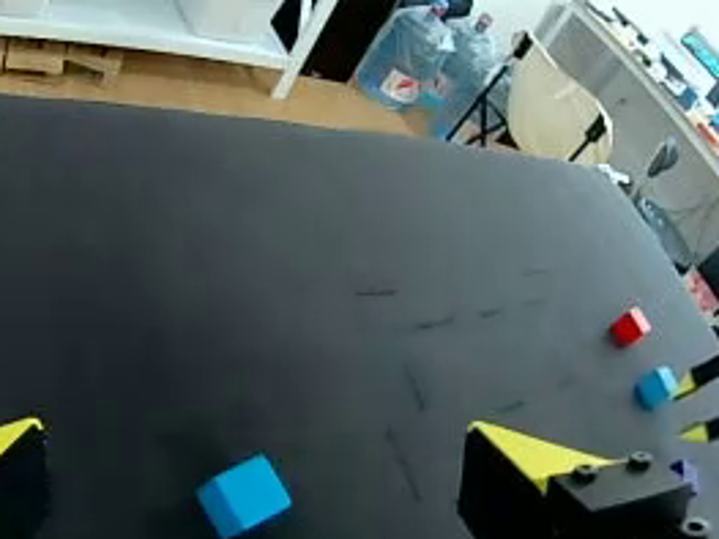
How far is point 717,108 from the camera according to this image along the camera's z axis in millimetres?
2430

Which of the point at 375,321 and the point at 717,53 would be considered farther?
the point at 717,53

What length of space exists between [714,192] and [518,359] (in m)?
2.73

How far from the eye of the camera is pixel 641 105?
2.80 m

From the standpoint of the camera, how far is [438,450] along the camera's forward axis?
1.219ft

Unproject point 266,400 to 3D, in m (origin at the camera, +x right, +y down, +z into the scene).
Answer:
(-0.052, 0.077, 0.325)

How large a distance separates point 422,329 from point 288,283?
0.11 meters

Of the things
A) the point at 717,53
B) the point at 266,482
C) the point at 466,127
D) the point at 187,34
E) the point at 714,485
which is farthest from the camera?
the point at 717,53

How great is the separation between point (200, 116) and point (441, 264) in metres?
0.24

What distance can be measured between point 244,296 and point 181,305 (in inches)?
1.76

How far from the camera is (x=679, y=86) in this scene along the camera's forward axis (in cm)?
208.7

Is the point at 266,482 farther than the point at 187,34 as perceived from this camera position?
No

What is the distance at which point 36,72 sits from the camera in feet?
4.44

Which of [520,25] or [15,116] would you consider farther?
[520,25]

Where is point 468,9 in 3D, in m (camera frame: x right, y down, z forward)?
(0.538, -1.161, 2.415)

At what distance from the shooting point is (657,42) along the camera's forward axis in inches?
89.52

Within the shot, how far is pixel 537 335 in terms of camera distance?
51.1cm

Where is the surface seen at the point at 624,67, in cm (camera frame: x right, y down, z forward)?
(152.4, -106.7, 283.6)

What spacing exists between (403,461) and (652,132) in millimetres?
2995

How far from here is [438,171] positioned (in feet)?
1.95

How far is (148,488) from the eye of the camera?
25.7cm

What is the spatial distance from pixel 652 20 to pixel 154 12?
2.70 m

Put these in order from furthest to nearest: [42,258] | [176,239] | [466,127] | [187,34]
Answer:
[466,127], [187,34], [176,239], [42,258]
